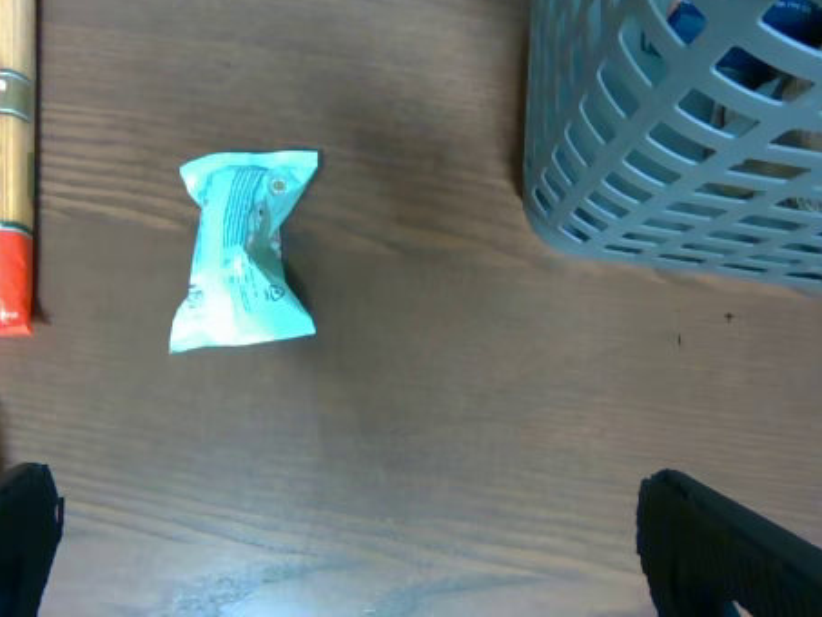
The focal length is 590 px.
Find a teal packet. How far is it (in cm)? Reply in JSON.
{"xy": [240, 309], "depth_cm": 31.9}
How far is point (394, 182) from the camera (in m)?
0.389
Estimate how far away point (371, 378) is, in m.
0.353
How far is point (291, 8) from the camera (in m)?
0.422
